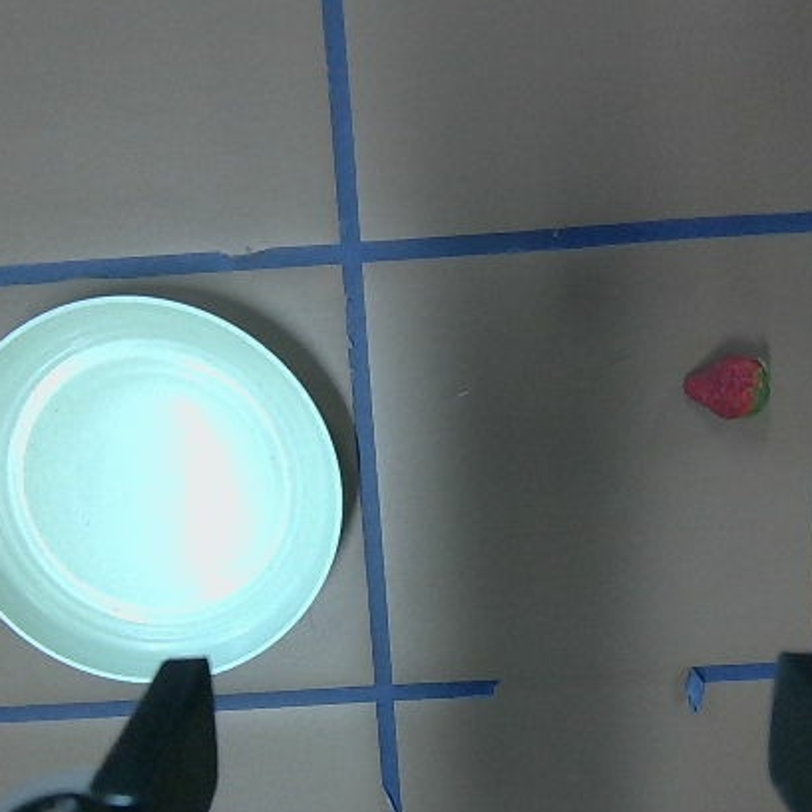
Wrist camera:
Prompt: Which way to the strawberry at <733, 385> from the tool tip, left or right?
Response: Right

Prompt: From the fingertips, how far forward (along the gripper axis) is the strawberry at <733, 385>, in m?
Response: Roughly 0.292 m

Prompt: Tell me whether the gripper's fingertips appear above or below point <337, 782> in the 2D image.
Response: Above

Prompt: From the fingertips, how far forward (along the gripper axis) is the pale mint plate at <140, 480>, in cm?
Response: Roughly 30.9 cm

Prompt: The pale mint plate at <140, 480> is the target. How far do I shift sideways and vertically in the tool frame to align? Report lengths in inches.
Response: Left: 6.4 in; down: 1.5 in

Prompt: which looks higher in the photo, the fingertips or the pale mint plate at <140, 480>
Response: The pale mint plate at <140, 480>

